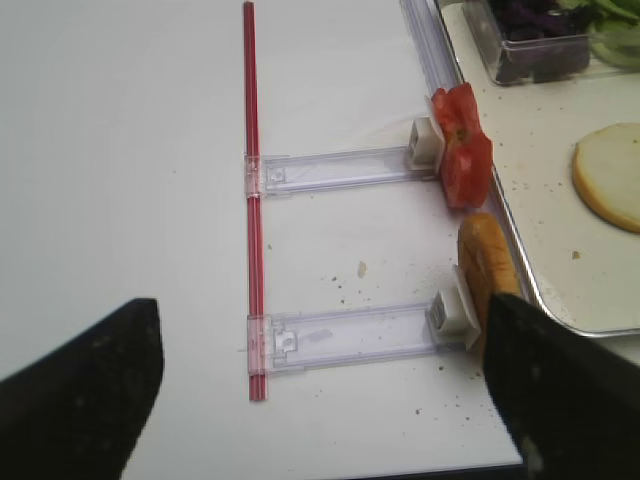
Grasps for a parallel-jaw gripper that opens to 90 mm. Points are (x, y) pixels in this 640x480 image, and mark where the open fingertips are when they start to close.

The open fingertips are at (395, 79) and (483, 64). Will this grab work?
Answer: No

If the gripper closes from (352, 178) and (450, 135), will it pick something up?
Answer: No

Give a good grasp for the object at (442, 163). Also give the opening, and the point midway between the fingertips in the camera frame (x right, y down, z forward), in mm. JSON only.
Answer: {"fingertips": [[388, 151], [503, 136]], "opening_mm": 86, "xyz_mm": [92, -54, 364]}

